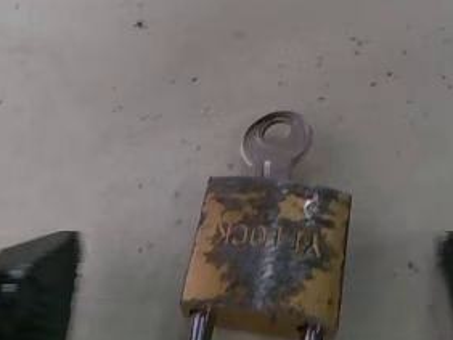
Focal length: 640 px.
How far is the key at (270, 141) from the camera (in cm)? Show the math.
True size ~ 1.1 cm
Edge pixels: (249, 129), (300, 159)
Apparent size = sqrt((300 - 249)**2 + (159 - 129)**2) = 59 px
Distance = focal length * true size / apparent size = 640 * 1.1 / 59 = 11.9 cm
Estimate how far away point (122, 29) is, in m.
0.128
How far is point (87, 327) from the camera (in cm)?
9.7
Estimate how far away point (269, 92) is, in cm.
11.7
